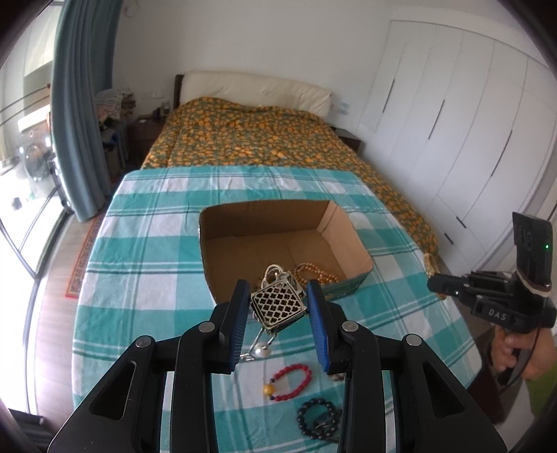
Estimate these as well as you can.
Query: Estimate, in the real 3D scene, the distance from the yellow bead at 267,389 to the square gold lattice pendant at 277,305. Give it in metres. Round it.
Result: Approximately 0.24 metres.
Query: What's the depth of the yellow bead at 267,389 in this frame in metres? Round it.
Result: Approximately 0.25 metres.
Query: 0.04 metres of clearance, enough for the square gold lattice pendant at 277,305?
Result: Yes.
